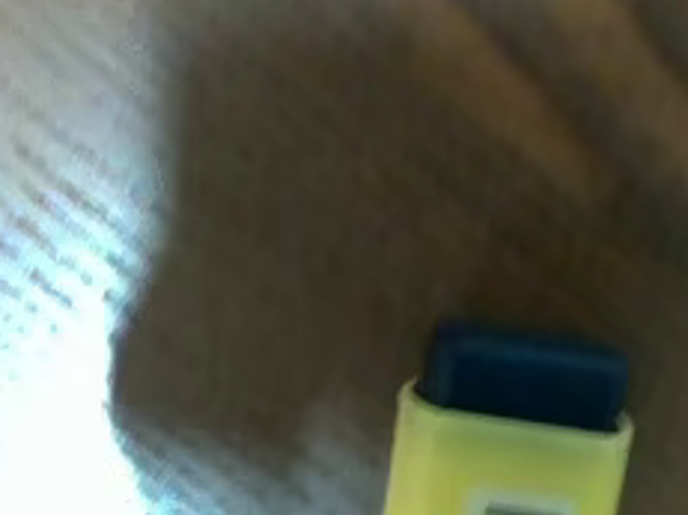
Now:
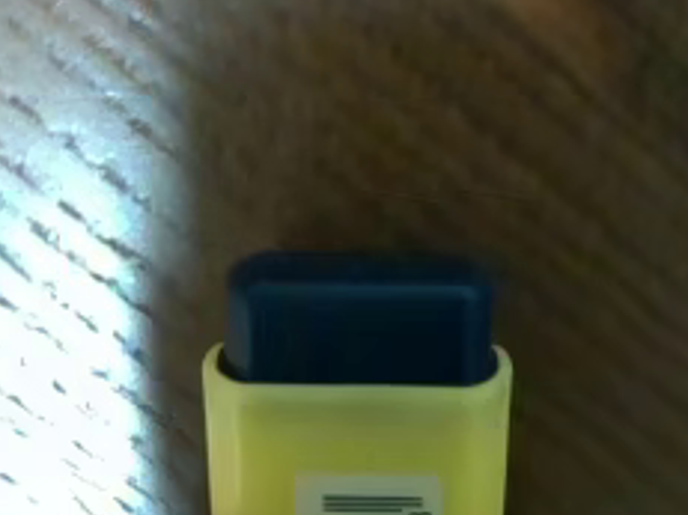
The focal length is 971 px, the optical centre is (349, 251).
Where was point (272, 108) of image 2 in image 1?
[348, 216]
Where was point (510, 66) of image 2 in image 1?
[524, 190]
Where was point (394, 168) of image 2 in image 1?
[437, 262]
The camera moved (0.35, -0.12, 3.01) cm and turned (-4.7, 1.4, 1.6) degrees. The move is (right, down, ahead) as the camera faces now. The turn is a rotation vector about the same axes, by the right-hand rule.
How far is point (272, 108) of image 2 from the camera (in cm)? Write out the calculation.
In image 1: (348, 216)
Lens distortion: small
Corrected for the turn = (348, 216) rotated by (4.7, -1.4, -1.6) degrees = (322, 136)
Parallax in x = 322 − 272 = 50 px
Pixels from centre = 322 − 349 = -27 px
Depth = (focal length × move right − pixels from centre × move ahead) / parallax = (971 × 0.35 − (-27) × 3.01) / 50 = (339.85 − (-81.27)) / 50 = 421.12 / 50 = 8.4 cm
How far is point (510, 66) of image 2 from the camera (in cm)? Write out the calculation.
In image 1: (524, 190)
Lens distortion: small
Corrected for the turn = (524, 190) rotated by (4.7, -1.4, -1.6) degrees = (498, 105)
Parallax in y = 105 − 66 = 39 px
Pixels from centre = 105 − 251 = -146 px
Depth = (focal length × move down − pixels from centre × move ahead) / parallax = (971 × (-0.12) − (-146) × 3.01) / 39 = (-116.52 − (-439.46)) / 39 = 322.94 / 39 = 8.3 cm
